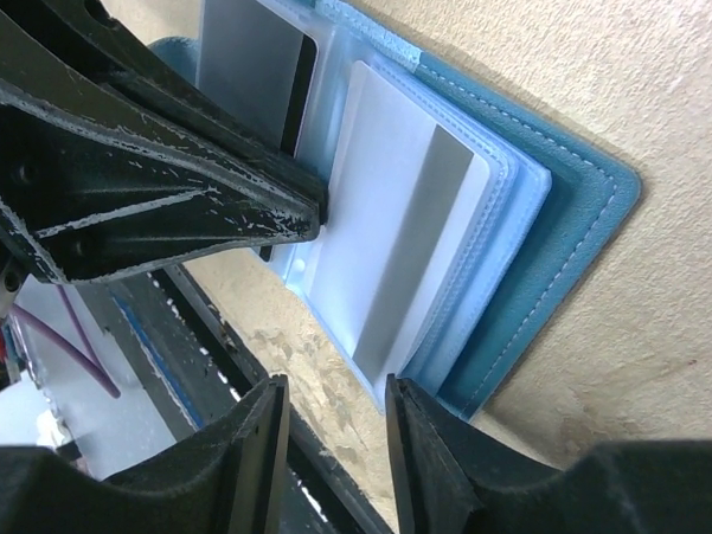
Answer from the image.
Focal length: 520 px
How much further from the lens than the spot at (308, 98) is the spot at (301, 443) in cm?
8.8 cm
How much further from the lens than the spot at (451, 459) is the spot at (251, 398) in cm?
3.7 cm
How much further from the lens than the spot at (704, 177) is the spot at (411, 15) in cm?
3.5 cm
Depth reading at the spot at (532, 415) in cm?
13.6 cm
